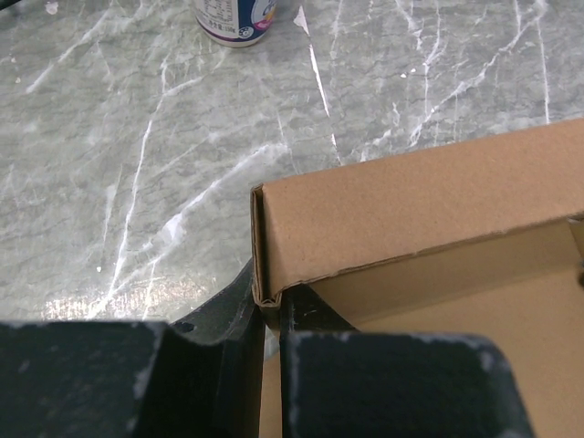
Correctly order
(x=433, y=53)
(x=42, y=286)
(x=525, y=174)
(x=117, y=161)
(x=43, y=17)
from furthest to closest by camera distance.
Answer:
(x=433, y=53)
(x=43, y=17)
(x=117, y=161)
(x=42, y=286)
(x=525, y=174)

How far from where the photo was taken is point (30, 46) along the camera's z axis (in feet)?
0.770

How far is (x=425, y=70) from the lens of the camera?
0.281 metres

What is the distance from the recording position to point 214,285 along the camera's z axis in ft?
0.689

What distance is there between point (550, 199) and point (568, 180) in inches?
0.46

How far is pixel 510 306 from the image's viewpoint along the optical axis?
230mm

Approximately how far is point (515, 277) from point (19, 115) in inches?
13.21

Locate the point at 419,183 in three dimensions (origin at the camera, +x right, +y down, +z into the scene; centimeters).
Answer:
(4.5, -1.3, 12.6)

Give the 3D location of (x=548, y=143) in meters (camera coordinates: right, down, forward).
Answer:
(0.097, -0.029, 0.133)

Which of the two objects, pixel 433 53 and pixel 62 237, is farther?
pixel 433 53

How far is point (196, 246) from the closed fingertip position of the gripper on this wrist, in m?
0.082

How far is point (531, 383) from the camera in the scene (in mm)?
216

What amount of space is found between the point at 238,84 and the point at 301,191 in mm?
156

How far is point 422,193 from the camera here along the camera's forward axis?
0.406 feet

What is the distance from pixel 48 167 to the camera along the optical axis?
21.4 centimetres

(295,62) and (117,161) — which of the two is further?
(295,62)

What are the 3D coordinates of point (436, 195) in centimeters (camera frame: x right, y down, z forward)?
(5.0, -0.9, 12.3)

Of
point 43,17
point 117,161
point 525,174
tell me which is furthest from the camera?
point 43,17

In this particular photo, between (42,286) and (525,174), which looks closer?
(525,174)

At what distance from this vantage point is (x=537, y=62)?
30.4 centimetres

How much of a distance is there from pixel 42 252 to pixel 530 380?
0.982ft

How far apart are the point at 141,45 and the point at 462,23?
0.858 feet

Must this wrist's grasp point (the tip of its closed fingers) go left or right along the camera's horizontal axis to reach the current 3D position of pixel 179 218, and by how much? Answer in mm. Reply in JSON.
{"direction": "left", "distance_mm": 62}

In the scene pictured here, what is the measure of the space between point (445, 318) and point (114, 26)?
0.298 m

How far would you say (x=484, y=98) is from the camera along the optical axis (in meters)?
0.283

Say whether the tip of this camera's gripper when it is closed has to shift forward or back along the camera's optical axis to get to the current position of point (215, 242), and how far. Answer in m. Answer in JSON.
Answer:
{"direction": "forward", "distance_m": 0.068}

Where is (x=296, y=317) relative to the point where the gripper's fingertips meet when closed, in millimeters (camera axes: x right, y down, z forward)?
(7, 5, -65)
